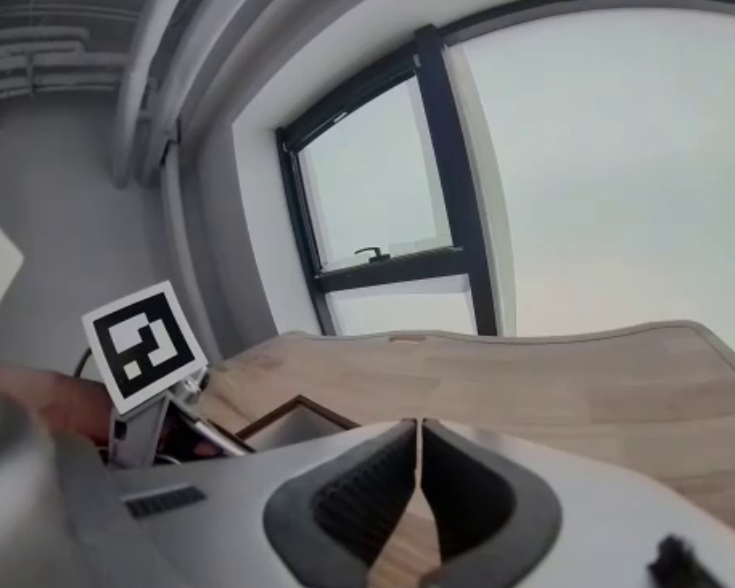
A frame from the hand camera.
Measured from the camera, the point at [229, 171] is 115.2 centimeters away.
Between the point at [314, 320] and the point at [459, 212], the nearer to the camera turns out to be the point at [459, 212].
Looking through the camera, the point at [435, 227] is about 91.6 centimeters away.
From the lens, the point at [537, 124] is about 57.9 centimeters away.
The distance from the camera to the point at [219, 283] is 159.3 centimeters.
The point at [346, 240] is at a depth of 122.4 centimeters.
